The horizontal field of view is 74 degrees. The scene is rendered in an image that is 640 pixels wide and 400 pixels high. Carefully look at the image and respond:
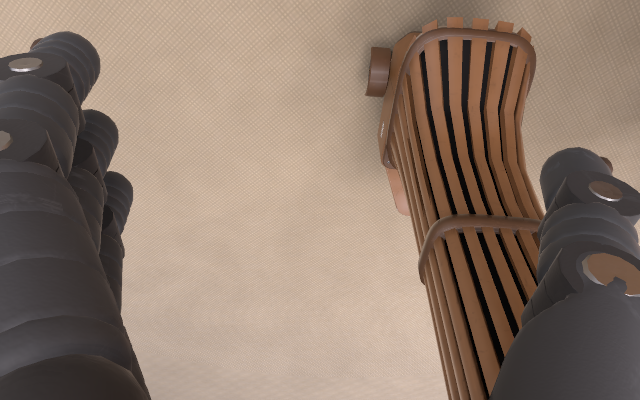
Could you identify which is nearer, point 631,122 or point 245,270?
point 631,122

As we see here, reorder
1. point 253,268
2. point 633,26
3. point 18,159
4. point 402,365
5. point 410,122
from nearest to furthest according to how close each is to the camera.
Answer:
point 18,159 → point 410,122 → point 633,26 → point 253,268 → point 402,365

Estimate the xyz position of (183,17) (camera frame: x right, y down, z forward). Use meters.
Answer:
(-0.409, -0.546, 1.280)

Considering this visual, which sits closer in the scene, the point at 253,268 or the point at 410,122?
the point at 410,122

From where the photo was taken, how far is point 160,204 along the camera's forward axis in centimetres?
175.2

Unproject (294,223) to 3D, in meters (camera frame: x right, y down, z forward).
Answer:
(-0.107, 0.099, 1.796)

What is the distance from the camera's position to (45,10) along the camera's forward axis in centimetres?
127.9

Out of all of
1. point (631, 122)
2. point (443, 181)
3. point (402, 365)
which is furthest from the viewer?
point (402, 365)

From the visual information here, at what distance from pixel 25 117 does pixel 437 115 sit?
3.318 ft

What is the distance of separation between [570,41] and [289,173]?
3.314 feet

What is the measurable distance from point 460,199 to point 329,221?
0.949m

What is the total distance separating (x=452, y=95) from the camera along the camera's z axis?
1.024 metres

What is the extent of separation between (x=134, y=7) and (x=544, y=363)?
1.459m

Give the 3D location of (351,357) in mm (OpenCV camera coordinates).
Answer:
(180, 899, 2441)

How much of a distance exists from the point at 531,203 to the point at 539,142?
74.8 cm

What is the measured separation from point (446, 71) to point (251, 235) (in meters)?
1.112

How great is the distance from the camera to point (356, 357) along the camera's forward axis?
8.003 ft

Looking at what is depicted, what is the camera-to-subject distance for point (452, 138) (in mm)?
1006

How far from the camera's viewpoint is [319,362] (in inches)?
97.84

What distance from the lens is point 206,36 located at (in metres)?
1.314

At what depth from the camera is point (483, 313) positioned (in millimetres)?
677

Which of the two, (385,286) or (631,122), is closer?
(631,122)

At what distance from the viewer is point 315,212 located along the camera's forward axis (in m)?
1.754
